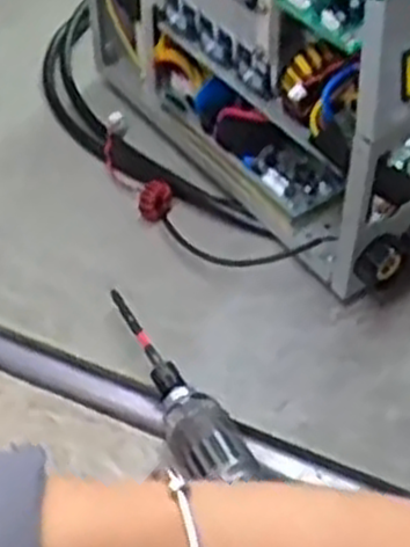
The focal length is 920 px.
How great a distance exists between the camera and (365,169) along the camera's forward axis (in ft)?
1.91

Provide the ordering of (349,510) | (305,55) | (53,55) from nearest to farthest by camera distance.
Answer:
(349,510) → (305,55) → (53,55)

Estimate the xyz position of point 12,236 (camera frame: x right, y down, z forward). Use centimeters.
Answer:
(-15.2, -2.9, 72.1)

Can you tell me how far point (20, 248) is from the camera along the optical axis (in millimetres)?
716

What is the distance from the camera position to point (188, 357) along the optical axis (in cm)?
66.9

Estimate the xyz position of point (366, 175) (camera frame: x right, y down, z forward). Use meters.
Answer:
(0.102, -0.062, 0.587)

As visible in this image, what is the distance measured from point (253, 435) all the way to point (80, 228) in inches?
9.18

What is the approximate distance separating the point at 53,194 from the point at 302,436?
299mm

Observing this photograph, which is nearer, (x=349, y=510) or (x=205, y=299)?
(x=349, y=510)

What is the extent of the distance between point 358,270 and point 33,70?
0.40 meters

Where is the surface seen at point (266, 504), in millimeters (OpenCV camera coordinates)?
(21, 78, 307)

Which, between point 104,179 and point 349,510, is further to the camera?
point 104,179

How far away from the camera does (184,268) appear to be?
699 millimetres

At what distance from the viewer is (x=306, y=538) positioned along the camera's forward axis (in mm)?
303

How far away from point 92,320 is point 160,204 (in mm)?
123

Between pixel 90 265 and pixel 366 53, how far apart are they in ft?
0.88

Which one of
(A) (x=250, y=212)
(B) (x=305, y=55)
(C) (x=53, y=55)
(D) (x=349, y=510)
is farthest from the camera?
(C) (x=53, y=55)

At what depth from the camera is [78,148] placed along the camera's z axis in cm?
79.7

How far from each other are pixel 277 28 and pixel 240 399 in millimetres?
256

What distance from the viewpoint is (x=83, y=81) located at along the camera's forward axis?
878 mm

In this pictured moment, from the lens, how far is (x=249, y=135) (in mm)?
746

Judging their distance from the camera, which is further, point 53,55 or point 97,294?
point 53,55

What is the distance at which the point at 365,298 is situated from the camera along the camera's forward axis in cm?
65.7
